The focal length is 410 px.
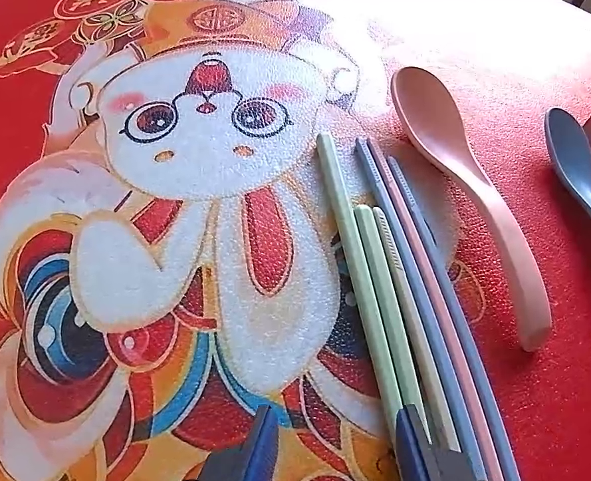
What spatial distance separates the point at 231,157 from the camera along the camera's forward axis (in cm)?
17.9

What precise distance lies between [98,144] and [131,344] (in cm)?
10.2

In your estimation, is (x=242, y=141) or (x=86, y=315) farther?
(x=242, y=141)

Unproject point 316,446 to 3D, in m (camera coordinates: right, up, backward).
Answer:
(0.006, -0.066, -0.121)

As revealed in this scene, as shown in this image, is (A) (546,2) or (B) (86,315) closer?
(B) (86,315)

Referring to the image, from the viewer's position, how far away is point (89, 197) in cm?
16.3

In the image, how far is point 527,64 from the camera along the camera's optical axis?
0.882 feet

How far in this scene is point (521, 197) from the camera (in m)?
0.188

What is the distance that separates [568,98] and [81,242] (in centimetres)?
33.3

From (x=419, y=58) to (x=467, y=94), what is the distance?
0.040m

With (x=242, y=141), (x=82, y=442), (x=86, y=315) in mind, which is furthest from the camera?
(x=242, y=141)

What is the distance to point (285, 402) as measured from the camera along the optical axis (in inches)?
5.03

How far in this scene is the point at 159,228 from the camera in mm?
158

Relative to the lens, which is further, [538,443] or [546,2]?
[546,2]

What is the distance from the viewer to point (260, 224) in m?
0.163

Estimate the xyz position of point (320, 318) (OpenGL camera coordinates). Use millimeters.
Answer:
(9, -28, -144)

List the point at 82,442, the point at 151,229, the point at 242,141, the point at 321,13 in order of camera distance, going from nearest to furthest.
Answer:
the point at 82,442, the point at 151,229, the point at 242,141, the point at 321,13

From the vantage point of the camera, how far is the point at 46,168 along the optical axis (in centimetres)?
17.0

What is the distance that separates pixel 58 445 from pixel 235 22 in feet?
0.824

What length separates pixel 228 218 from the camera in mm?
162

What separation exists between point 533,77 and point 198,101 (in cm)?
24.1

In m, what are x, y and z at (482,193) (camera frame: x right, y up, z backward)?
(0.078, 0.022, -0.161)
